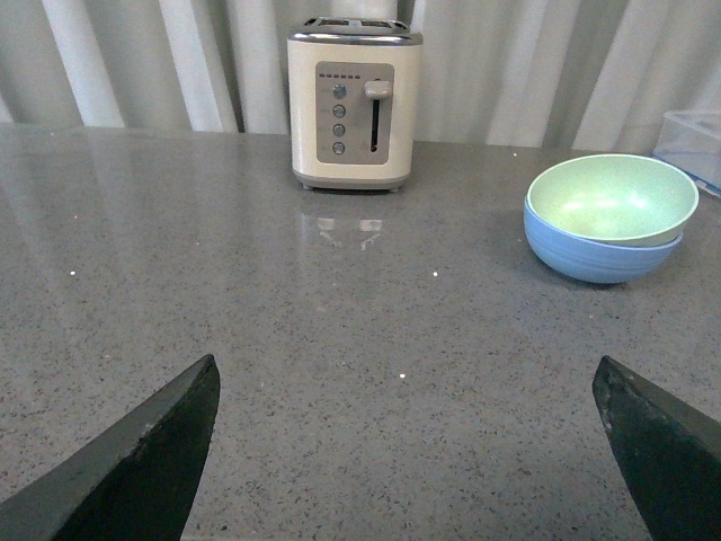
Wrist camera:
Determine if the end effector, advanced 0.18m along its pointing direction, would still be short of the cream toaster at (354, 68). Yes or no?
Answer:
Yes
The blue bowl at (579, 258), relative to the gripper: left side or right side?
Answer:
Pretty sure it's right.
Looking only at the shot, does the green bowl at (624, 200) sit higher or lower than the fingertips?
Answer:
The green bowl at (624, 200) is higher in the shot.
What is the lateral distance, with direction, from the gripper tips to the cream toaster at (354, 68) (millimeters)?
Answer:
Roughly 14mm left for the cream toaster at (354, 68).
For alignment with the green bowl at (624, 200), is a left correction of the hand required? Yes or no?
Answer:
No
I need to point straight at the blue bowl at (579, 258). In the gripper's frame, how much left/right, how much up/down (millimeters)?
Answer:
Aligning the claw with the blue bowl at (579, 258) in the end effector's frame takes 174mm right and 103mm down.
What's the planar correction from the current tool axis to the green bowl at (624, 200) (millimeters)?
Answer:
It's 251mm right and 84mm down in the gripper's frame.
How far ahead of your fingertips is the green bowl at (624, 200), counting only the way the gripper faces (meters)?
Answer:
About 0.338m along the axis.
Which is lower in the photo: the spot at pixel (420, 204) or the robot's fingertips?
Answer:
The robot's fingertips are lower in the photo.
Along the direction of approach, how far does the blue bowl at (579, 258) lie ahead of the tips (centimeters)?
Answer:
25.1cm.
